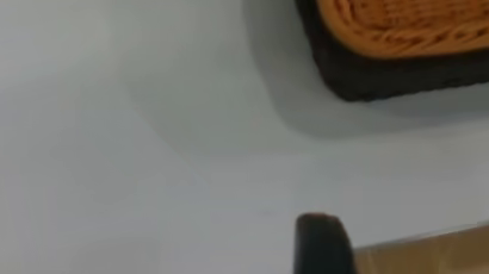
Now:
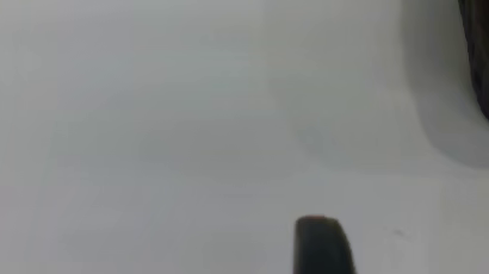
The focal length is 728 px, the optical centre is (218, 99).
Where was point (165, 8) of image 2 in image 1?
[10, 31]
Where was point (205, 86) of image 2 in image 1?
[62, 104]
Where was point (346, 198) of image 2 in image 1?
[212, 190]
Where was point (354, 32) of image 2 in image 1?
[200, 27]
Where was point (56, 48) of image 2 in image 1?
out of view
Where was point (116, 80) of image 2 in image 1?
out of view
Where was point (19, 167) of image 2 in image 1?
out of view
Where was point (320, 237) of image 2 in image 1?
on the gripper
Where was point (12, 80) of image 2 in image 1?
out of view
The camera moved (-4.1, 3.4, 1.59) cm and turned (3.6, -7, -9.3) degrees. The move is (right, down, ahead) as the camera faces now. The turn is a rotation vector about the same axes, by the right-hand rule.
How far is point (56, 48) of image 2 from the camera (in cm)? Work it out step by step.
In image 1: out of view, so can't triangulate
Depth by eye ≈ 54.9 cm
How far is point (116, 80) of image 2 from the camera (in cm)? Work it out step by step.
In image 1: out of view, so can't triangulate
Depth by eye ≈ 53.7 cm
